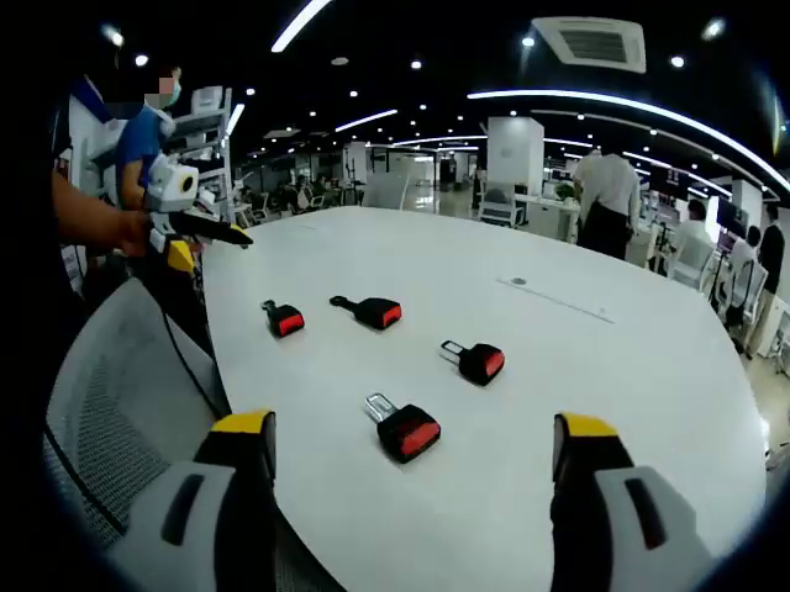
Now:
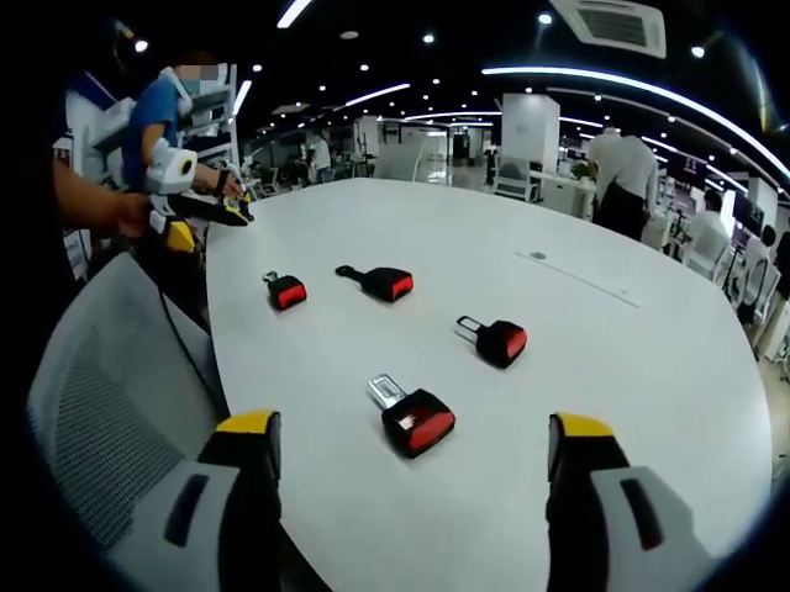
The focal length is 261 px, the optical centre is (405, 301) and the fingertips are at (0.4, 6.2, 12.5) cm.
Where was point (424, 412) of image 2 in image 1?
[413, 423]
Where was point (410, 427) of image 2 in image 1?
[401, 436]
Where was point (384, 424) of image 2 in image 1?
[379, 435]
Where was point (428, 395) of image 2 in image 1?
[417, 409]
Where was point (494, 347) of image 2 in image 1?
[474, 367]
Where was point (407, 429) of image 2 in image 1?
[399, 438]
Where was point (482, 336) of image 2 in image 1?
[463, 357]
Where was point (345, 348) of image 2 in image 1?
[341, 371]
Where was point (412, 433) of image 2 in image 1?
[403, 441]
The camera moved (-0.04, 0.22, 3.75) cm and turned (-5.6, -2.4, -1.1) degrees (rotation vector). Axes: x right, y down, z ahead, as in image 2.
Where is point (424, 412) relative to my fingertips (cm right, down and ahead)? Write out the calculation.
Match in image 1: (413, 423)
Lens distortion: too large to triangulate
Depth ≈ 19.8 cm
Right of the camera ≈ 1.5 cm
Down from the camera ≈ 9.0 cm
Offset = (right, down, depth) − fingertips = (1.5, 9.0, 19.8) − (0.4, 6.2, 12.5) = (1.1, 2.8, 7.3) cm
Between the fingers? no
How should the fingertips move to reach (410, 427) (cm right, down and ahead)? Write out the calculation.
Match in image 1: (401, 436)
Lens distortion: too large to triangulate
Depth ≈ 18.7 cm
Right of the camera ≈ 0.4 cm
Down from the camera ≈ 9.8 cm
Offset = (right, down, depth) − fingertips = (0.4, 9.8, 18.7) − (0.4, 6.2, 12.5) = (0.0, 3.6, 6.2) cm
Between the fingers? no
